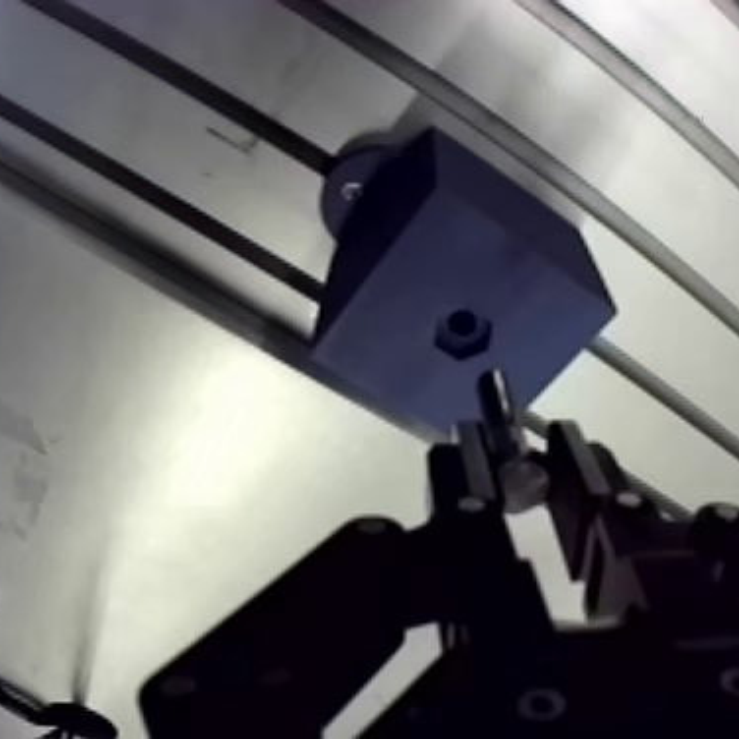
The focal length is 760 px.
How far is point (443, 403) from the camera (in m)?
0.260
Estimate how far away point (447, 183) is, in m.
0.225
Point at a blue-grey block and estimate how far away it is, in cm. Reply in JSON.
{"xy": [458, 250], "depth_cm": 22.9}
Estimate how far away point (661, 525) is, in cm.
12.9
